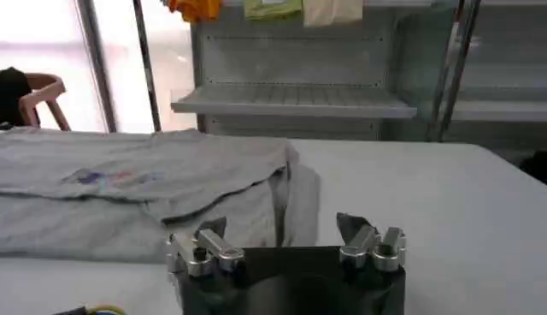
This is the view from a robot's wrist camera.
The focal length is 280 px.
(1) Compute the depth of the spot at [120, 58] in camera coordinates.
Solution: 57.4 in
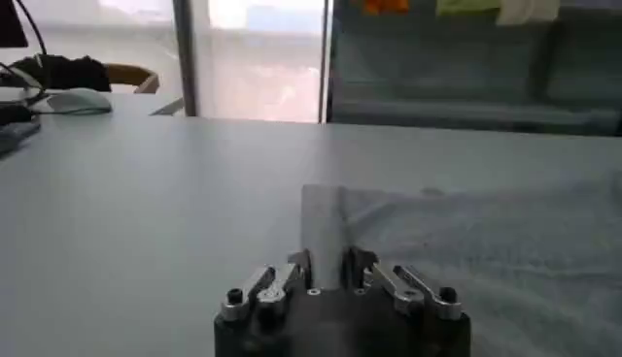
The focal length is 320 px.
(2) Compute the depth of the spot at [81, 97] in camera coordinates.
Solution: 22.8 in
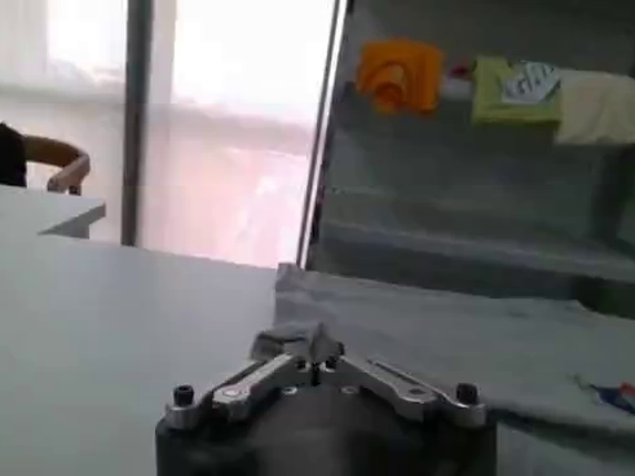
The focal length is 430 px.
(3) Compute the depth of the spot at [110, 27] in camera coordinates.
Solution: 57.7 in
